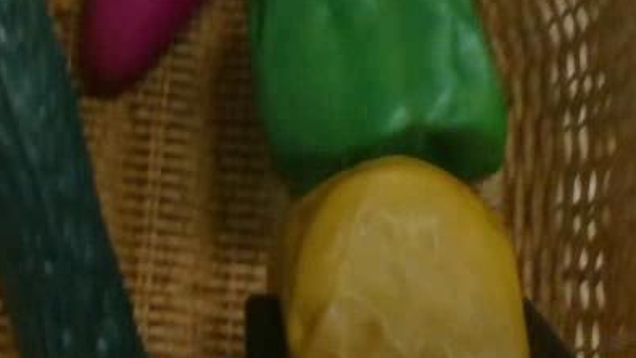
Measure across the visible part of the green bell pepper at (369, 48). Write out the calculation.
Real span ≈ 6.0 cm
Endpoints: (251, 63), (483, 34)
Apparent span = √((483 - 251)² + (63 - 34)²) = 234 px
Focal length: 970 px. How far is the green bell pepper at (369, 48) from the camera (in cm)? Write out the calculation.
Depth = focal length · real span / apparent span = 970 · 6.0 / 234 = 24.9 cm
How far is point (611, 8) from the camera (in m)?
0.269
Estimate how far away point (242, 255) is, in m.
0.318
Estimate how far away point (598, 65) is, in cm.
27.5
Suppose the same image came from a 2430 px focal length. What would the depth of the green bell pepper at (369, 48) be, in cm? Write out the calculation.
Depth = focal length · real span / apparent span = 2430 · 6.0 / 234 = 62.3 cm
